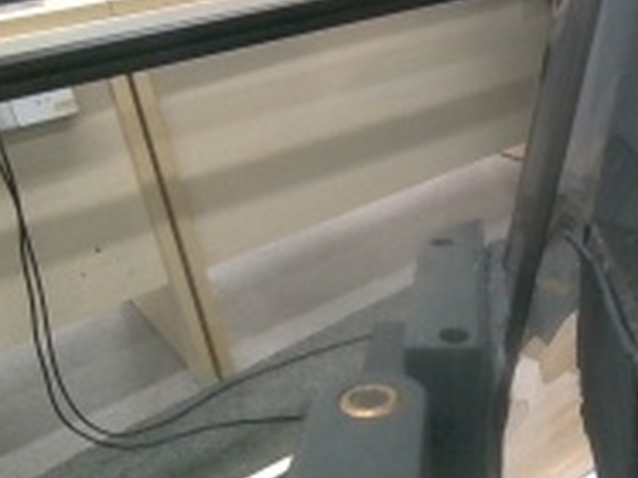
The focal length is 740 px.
<question>How far does the surface at column 83, row 349 lie from the point of view of this shot?
A. 6.70 m B. 13.31 m C. 3.38 m D. 1.70 m</question>
<answer>D</answer>
<question>Camera distance of the surface at column 203, row 158?
A. 1.35 m B. 0.93 m C. 0.44 m D. 0.64 m</question>
<answer>A</answer>
<question>What's the difference between how far the surface at column 380, row 155 is and how far the surface at column 39, row 223 is from the camera?
A. 0.17 m B. 0.27 m</question>
<answer>B</answer>
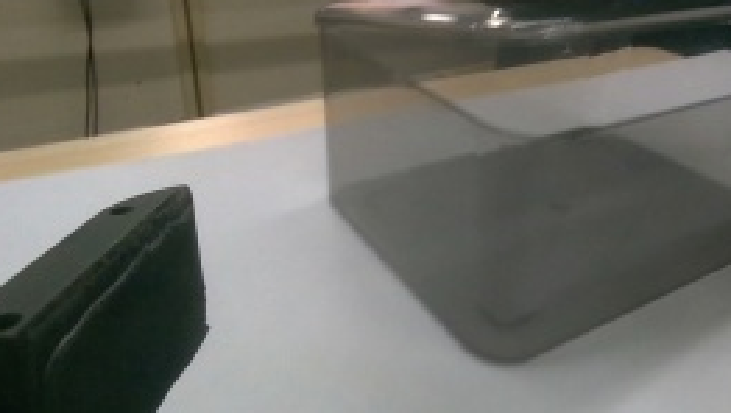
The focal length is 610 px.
<question>How far does the surface at column 37, row 43 lie from the point of view of this shot?
A. 1.28 m B. 1.83 m</question>
<answer>A</answer>
<question>Camera distance of the surface at column 149, row 372?
A. 0.08 m B. 0.04 m</question>
<answer>A</answer>
<question>What's the difference between how far the surface at column 294, row 219 is and how far the surface at column 283, row 302 is from the camera?
A. 0.06 m B. 0.04 m</question>
<answer>A</answer>
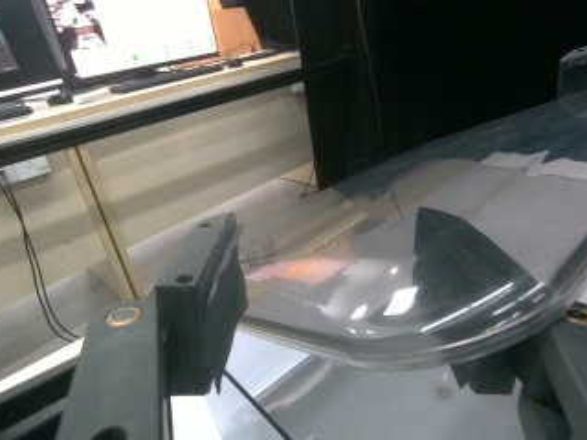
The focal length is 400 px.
<question>How far does the surface at column 569, row 76 lie from the point of view of this shot?
A. 0.11 m B. 0.21 m</question>
<answer>B</answer>
<question>Camera distance of the surface at column 175, row 197?
A. 1.47 m B. 0.87 m C. 2.47 m</question>
<answer>A</answer>
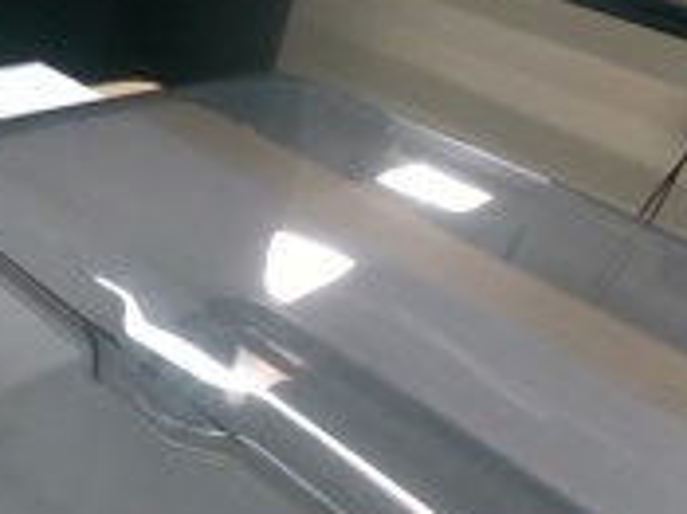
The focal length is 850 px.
<question>How far does the surface at column 213, row 111 lie from the point of view of this shot?
A. 1.16 m B. 0.28 m C. 0.57 m D. 2.36 m</question>
<answer>B</answer>
<question>Camera distance of the surface at column 645, row 245?
A. 0.47 m B. 0.27 m</question>
<answer>B</answer>
